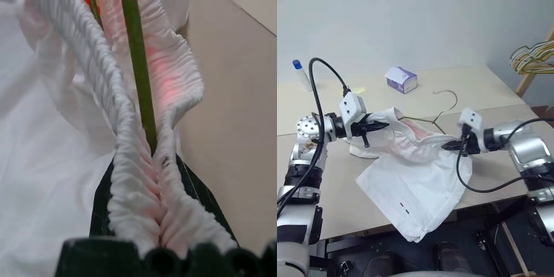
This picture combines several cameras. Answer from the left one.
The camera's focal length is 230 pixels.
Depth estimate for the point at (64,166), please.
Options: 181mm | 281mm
181mm
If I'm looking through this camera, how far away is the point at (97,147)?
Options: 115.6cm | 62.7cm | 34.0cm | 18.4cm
18.4cm
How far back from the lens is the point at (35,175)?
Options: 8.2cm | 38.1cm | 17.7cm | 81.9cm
17.7cm
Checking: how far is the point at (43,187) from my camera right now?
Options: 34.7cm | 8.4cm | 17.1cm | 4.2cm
17.1cm
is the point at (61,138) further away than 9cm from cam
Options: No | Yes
Yes
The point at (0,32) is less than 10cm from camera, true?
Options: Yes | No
No
